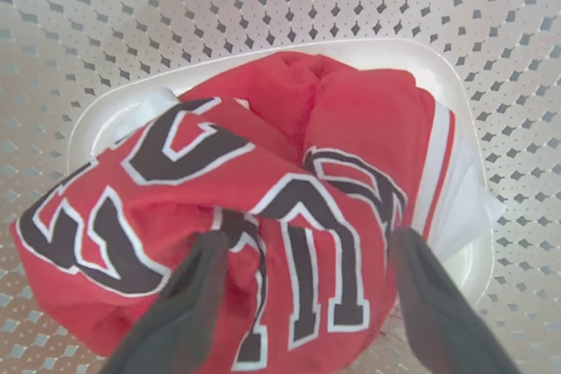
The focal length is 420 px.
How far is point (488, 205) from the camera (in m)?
0.244
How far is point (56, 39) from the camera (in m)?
0.195
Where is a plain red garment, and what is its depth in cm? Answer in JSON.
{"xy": [315, 192], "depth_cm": 11.7}
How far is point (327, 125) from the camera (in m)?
0.159
